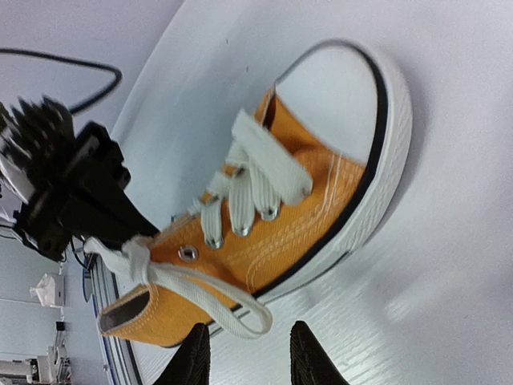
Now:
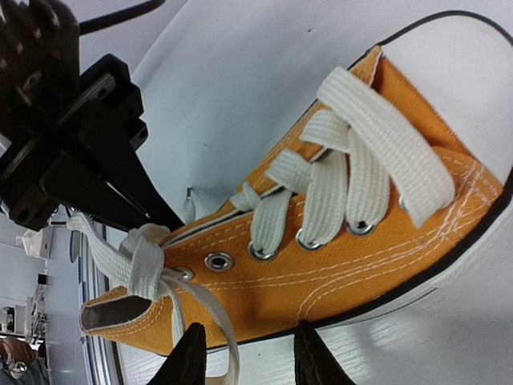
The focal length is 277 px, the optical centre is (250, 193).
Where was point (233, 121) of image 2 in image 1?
[199, 155]
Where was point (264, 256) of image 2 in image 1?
[215, 244]
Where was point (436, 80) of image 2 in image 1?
[306, 101]
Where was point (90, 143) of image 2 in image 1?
[89, 190]
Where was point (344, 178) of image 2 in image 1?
[249, 184]
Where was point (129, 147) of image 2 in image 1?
[117, 187]
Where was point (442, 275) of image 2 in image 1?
[340, 238]
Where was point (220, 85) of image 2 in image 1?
[186, 126]
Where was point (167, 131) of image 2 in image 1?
[150, 172]
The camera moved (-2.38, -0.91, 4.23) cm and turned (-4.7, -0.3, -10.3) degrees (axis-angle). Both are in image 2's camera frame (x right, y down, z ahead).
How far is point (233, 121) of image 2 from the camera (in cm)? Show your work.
Match in image 1: (199, 155)
Lens distortion: small
Without the rotation = (199, 155) rotated by (4.7, 0.3, 10.3) degrees = (209, 123)
Disparity in x = 209 − 233 = -24 px
Pixels from centre = 209 − 250 = -41 px
Depth = (focal length × move right − pixels from centre × move ahead) / disparity = (277 × (-2.38) − (-41) × 4.23) / (-24) = (-659.26 − (-173.43)) / (-24) = -485.83 / (-24) = 20.2 cm
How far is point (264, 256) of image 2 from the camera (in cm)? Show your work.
Match in image 1: (215, 244)
Lens distortion: small
Without the rotation = (215, 244) rotated by (4.7, 0.3, 10.3) degrees = (210, 214)
Disparity in x = 210 − 264 = -54 px
Pixels from centre = 210 − 250 = -40 px
Depth = (focal length × move right − pixels from centre × move ahead) / disparity = (277 × (-2.38) − (-40) × 4.23) / (-54) = (-659.26 − (-169.2)) / (-54) = -490.06 / (-54) = 9.1 cm
